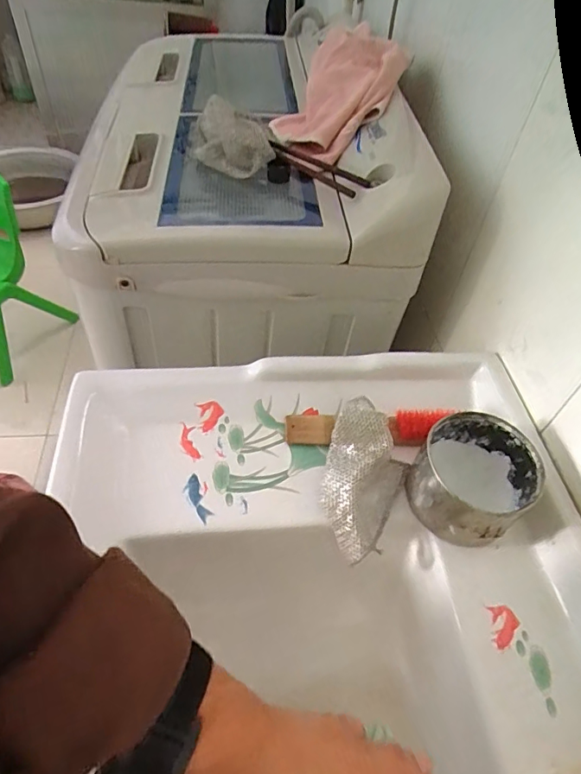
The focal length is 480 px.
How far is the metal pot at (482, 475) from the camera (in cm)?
45.5
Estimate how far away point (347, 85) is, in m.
0.639
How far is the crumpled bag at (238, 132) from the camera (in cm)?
59.7
